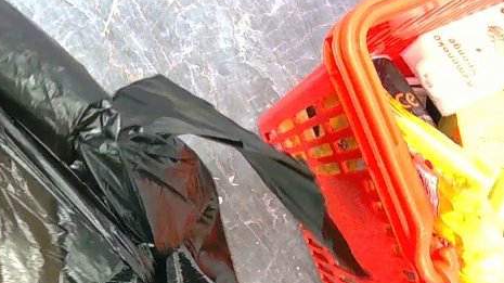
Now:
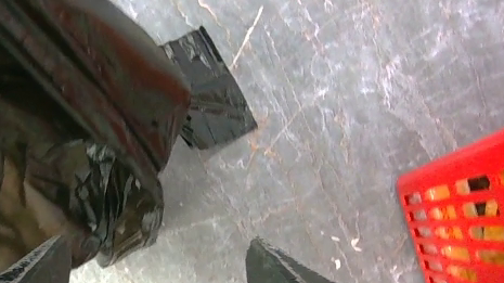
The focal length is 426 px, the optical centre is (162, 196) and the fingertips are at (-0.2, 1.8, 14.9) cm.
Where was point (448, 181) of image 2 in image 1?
[290, 115]
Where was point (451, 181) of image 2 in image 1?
[292, 115]
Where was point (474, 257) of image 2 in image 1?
[315, 171]
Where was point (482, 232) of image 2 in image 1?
[320, 150]
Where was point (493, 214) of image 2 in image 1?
[323, 133]
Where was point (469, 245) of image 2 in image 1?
[311, 163]
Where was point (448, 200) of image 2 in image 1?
[293, 130]
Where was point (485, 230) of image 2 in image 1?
[321, 148]
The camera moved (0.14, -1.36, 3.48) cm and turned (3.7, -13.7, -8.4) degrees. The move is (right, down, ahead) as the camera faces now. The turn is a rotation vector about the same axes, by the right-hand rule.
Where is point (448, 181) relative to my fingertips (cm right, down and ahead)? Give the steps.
Match in image 1: (290, 115)
Lens distortion: small, but the parallax is too slight for a reliable depth
Depth by eye ≈ 28.3 cm
Right of the camera ≈ 19.2 cm
Down from the camera ≈ -1.0 cm
Offset = (right, down, depth) − fingertips = (19.2, -1.0, 28.3) − (-0.2, 1.8, 14.9) = (19.4, -2.8, 13.4) cm
Is that point where the fingertips would close? no
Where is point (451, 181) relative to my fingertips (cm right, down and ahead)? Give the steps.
Match in image 1: (292, 115)
Lens distortion: small, but the parallax is too slight for a reliable depth
Depth by eye ≈ 27.9 cm
Right of the camera ≈ 19.1 cm
Down from the camera ≈ -1.0 cm
Offset = (right, down, depth) − fingertips = (19.1, -1.0, 27.9) − (-0.2, 1.8, 14.9) = (19.3, -2.8, 13.0) cm
Is that point where the fingertips would close? no
